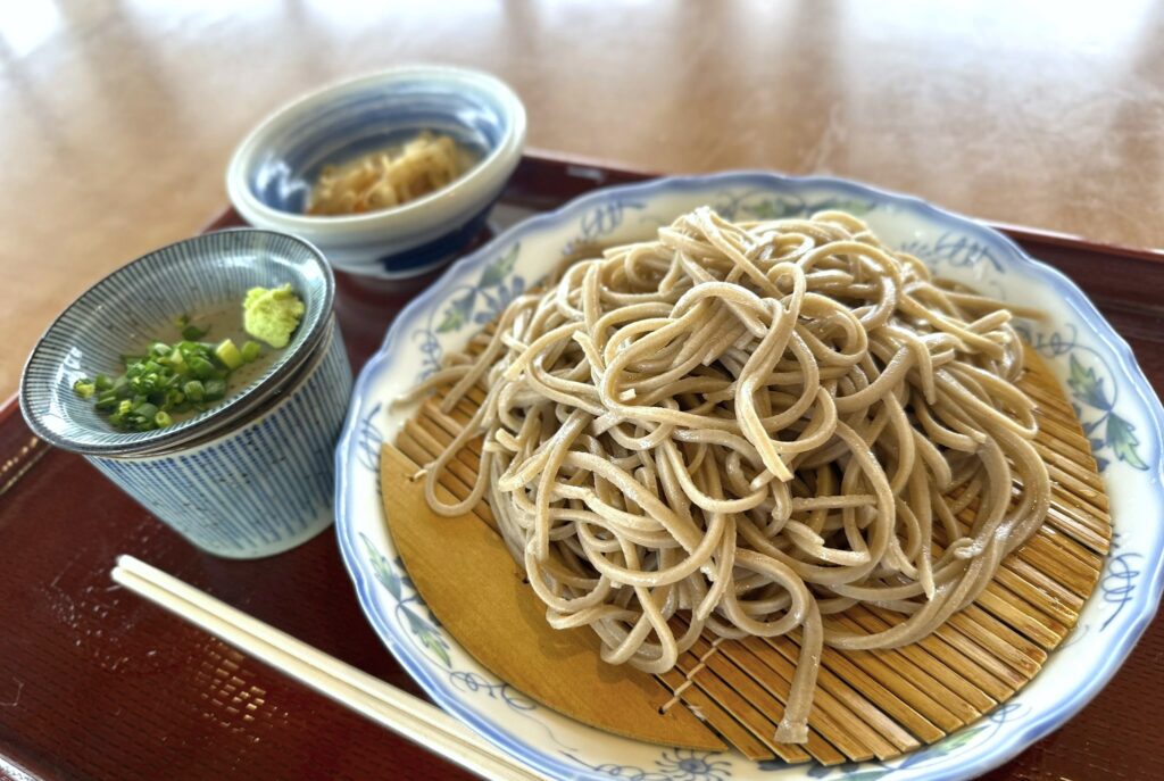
What is the Euclidean distance between the dark blue rim of bowl at (213, 415) and the buckwheat noodle at (754, 441), in centimeters? Just the number. 14.4
Estimate the distance that separates the bamboo draining mat at (904, 674) and the spot at (124, 663). (Unit: centimeters) Just the number. 21.7
The bamboo draining mat closer than 30 cm to the lens? Write 1 for yes and 0 for no. 1
how far the spot at (947, 548) from the spot at (1155, 212)
(Unit: centimeters) Just the number. 18.6
the depth at the buckwheat noodle at (754, 441), in centimeters? Just the number. 24.9
Which object lies further away from the lens, the spot at (1155, 212) or the spot at (124, 663)? spot at (1155, 212)
Tell me the distance between the camera and the dark blue rim of bowl at (213, 415). (Unit: centimeters) Just the number. 26.0
